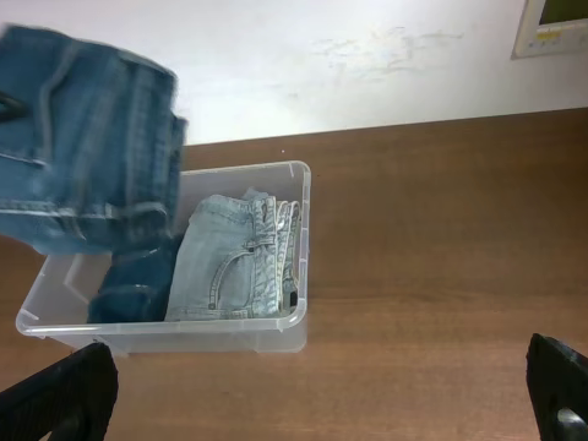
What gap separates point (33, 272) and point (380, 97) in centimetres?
75.9

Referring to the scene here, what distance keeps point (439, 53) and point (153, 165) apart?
57.0cm

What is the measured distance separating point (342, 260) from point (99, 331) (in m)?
0.369

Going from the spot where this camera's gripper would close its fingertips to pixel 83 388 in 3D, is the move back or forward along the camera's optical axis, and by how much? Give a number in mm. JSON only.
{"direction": "back", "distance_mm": 18}

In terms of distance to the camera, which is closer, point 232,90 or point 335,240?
point 335,240

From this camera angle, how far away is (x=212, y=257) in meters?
0.594

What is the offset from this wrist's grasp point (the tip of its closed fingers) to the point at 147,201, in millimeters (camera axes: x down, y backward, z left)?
(-55, -338, 160)

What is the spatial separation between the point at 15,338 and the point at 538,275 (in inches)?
33.49

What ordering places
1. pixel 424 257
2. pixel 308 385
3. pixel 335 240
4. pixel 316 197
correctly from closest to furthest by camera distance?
pixel 308 385 → pixel 424 257 → pixel 335 240 → pixel 316 197

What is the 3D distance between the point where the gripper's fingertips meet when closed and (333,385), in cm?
48.6

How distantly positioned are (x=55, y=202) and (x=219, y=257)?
0.256m

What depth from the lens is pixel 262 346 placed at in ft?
1.830

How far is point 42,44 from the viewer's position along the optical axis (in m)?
0.428

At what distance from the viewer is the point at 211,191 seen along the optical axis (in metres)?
0.679

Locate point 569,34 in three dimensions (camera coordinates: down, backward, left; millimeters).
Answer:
(-327, -679, -484)

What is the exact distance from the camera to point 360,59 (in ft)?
2.453

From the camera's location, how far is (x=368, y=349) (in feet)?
1.845

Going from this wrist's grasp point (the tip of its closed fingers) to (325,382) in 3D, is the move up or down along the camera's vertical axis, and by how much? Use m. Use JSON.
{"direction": "down", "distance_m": 0.188}

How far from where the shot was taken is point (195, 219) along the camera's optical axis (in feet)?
2.139

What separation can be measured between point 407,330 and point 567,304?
0.232m

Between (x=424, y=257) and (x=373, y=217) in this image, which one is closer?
(x=424, y=257)

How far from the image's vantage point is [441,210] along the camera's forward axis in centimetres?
69.5

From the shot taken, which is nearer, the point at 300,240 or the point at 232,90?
the point at 300,240

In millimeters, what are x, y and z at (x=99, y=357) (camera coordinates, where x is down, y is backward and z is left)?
(30, -89, 43)

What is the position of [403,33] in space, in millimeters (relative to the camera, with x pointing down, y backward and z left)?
(-335, -704, -197)

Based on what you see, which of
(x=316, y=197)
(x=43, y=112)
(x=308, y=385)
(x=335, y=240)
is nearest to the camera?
(x=43, y=112)

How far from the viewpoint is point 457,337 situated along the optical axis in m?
0.552
